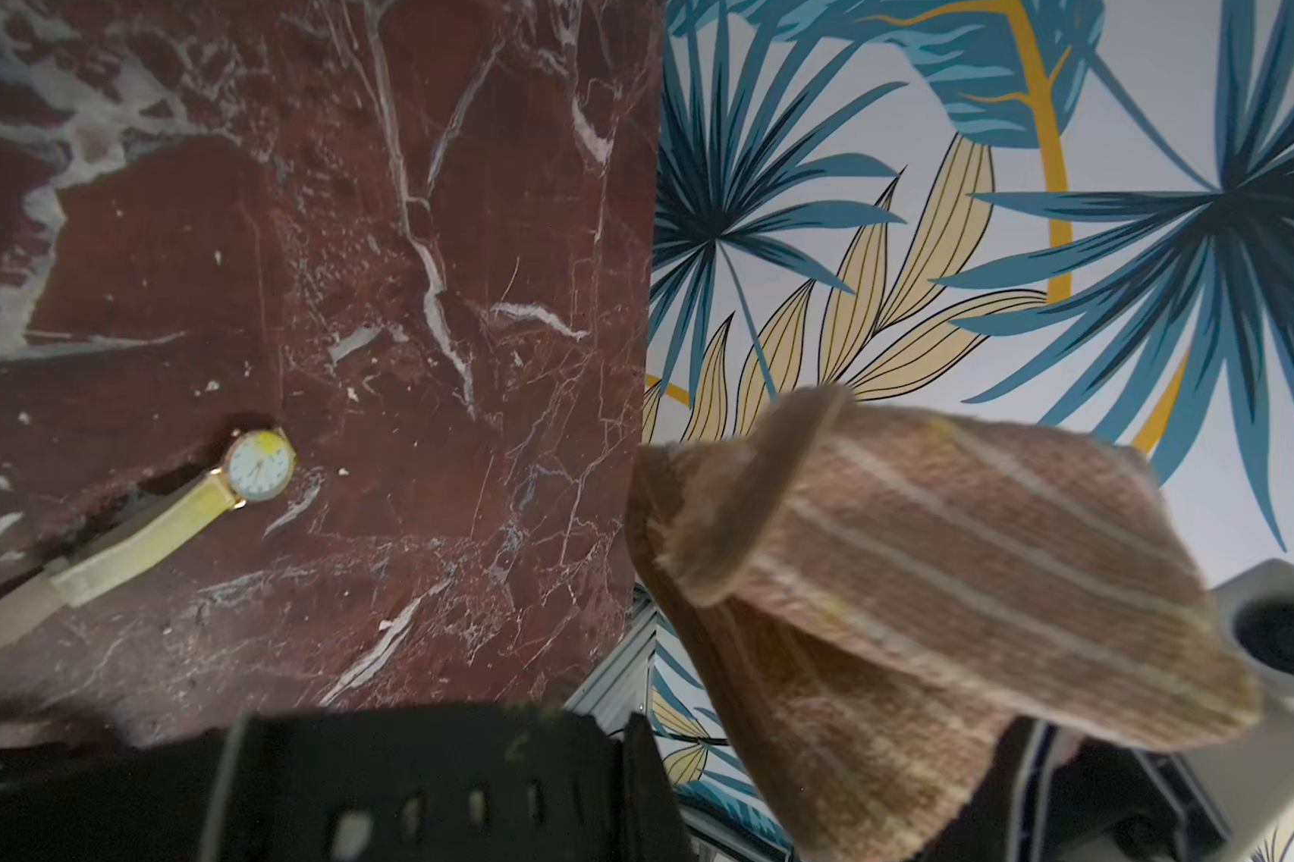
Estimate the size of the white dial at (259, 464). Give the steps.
Physical size ≈ 3.1 cm
Edges: (244, 434), (275, 497)
Size in pixels = √((275 - 244)² + (497 - 434)²) = 70 px
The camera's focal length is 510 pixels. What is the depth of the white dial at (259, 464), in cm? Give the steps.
Depth = focal length · physical size / size in pixels = 510 · 3.1 / 70 = 22.6 cm
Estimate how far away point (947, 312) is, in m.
0.49
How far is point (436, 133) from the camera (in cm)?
29.9
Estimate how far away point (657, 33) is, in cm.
49.5
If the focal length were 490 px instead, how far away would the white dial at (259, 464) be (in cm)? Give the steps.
Depth = focal length · physical size / size in pixels = 490 · 3.1 / 70 = 21.7 cm
